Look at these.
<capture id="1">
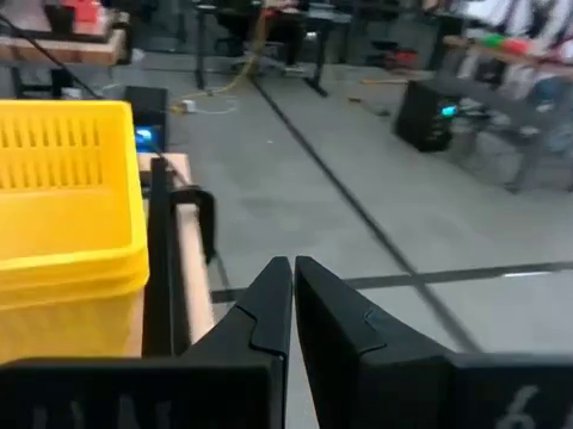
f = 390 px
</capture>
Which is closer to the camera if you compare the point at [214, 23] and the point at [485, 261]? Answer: point at [485, 261]
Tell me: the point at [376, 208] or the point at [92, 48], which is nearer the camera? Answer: point at [92, 48]
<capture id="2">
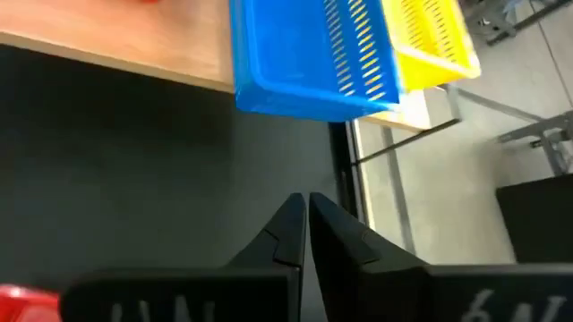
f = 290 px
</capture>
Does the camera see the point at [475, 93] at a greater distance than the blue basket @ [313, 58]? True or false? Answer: True
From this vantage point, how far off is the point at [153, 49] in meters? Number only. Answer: 0.18
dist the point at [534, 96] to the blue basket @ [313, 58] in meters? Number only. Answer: 3.91
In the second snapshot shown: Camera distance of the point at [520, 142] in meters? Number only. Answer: 2.65
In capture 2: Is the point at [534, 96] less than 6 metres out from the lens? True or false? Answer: True
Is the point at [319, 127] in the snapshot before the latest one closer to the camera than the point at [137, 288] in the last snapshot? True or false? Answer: False
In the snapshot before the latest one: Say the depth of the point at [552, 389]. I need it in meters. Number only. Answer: 0.04
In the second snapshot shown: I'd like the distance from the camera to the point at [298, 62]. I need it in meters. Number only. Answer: 0.24
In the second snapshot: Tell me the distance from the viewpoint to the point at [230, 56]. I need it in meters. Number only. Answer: 0.21
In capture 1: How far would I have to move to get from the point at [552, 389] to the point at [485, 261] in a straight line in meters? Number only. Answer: 2.19
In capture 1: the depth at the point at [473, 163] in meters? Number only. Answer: 3.15
